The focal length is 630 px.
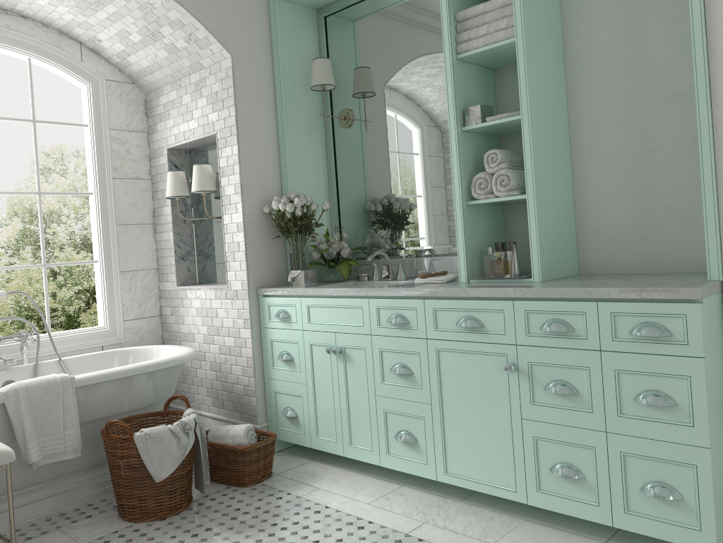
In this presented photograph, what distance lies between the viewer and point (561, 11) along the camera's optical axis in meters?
3.48

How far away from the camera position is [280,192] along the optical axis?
4540 millimetres

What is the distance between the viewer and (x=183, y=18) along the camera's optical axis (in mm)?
4123

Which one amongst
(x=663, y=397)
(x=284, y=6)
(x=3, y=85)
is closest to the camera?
(x=663, y=397)

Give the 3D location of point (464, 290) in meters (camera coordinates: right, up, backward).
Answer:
(0.52, -0.23, -3.15)

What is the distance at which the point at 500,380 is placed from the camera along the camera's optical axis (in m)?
3.05

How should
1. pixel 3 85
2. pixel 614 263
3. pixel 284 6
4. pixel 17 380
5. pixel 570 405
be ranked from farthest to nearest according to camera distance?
pixel 3 85 > pixel 284 6 > pixel 17 380 > pixel 614 263 > pixel 570 405

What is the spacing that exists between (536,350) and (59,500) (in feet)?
9.21

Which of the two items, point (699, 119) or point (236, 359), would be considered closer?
point (699, 119)

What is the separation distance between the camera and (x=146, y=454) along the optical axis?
3.26 meters

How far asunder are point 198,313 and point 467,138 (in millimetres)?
2462

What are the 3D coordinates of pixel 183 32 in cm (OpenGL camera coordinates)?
(-121, 145, -426)

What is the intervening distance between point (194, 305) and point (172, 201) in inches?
33.4

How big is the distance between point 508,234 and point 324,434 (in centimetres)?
169

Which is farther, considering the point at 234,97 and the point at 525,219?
the point at 234,97

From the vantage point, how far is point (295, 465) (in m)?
4.04

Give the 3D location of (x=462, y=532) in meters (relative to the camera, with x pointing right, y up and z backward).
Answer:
(0.48, -1.36, -2.97)

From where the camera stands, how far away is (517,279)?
129 inches

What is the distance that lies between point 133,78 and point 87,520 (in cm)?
326

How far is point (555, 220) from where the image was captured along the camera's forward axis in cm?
332

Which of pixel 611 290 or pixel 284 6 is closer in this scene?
pixel 611 290

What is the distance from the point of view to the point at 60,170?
31.3ft

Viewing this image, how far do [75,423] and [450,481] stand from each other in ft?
6.80
